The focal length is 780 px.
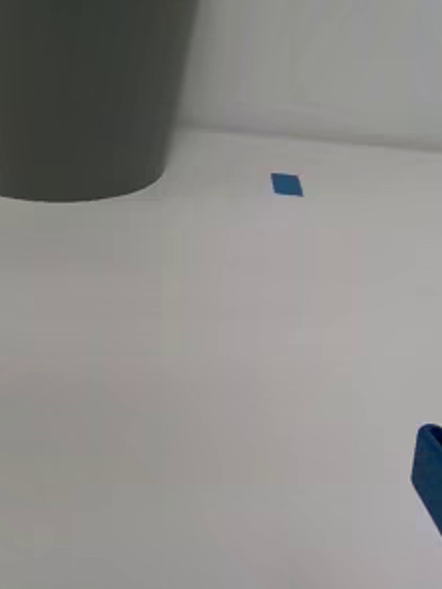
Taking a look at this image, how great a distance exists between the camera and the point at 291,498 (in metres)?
0.27

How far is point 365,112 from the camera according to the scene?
632 mm

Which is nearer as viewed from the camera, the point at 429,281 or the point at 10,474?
the point at 10,474

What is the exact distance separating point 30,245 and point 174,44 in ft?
0.50

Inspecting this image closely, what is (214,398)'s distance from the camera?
12.35 inches

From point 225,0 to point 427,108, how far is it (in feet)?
0.60

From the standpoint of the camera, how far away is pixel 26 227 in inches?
16.68

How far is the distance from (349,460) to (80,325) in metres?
0.13

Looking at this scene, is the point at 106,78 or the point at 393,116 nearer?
the point at 106,78

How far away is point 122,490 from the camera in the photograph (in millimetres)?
262

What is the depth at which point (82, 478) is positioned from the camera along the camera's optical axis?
0.27 m

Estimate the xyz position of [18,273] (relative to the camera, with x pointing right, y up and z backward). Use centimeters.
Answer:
(-10.0, 1.0, -37.8)

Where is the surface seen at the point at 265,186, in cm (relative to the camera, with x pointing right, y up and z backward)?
(2.9, 7.3, -52.8)

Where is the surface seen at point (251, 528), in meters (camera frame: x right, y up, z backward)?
(0.009, -0.074, -0.259)

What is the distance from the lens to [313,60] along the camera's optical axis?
60.7 centimetres

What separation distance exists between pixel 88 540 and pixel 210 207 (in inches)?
10.75

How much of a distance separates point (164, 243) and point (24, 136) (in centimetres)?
10.2

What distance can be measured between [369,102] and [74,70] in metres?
0.29

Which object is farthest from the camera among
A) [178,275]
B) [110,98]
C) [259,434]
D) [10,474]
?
[110,98]

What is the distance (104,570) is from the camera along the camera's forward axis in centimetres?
23.3

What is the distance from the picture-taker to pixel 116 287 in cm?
38.0

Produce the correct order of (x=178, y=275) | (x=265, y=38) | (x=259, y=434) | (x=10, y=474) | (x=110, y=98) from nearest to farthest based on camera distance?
(x=10, y=474), (x=259, y=434), (x=178, y=275), (x=110, y=98), (x=265, y=38)

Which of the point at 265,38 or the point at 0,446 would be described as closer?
the point at 0,446
